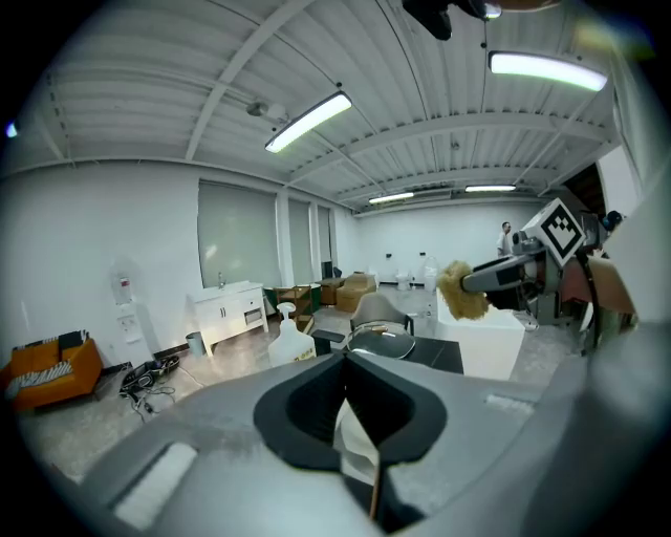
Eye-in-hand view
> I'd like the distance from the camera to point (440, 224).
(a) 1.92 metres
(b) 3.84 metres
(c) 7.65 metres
(b)
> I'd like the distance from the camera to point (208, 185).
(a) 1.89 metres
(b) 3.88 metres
(a)
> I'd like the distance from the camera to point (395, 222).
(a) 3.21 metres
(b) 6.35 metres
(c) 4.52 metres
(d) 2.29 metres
(c)
